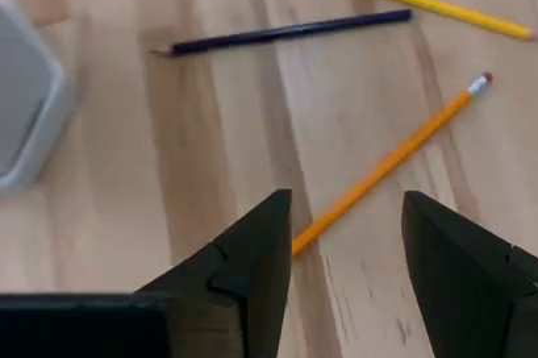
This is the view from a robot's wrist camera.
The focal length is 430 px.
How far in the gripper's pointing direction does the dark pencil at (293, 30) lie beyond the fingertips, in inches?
7.7 inches
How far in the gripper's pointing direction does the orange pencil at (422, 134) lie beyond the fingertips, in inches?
6.3 inches
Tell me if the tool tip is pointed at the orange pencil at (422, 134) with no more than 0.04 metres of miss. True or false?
false
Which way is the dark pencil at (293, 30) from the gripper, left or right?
left
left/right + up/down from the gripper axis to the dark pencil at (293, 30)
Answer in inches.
left 1.0 inches; up 1.0 inches
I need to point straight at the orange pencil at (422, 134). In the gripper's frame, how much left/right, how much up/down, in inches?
right 2.3 inches; down 1.4 inches
